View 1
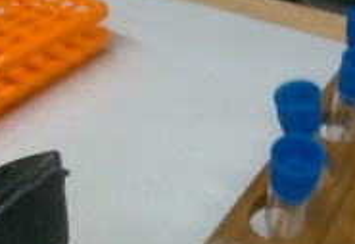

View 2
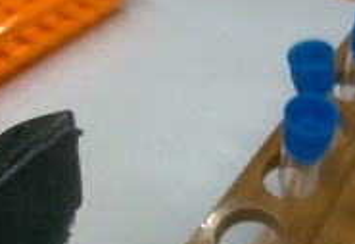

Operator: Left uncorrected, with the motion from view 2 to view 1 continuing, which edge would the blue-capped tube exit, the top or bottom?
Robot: bottom
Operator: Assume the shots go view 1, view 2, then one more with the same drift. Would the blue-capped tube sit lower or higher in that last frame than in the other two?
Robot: higher
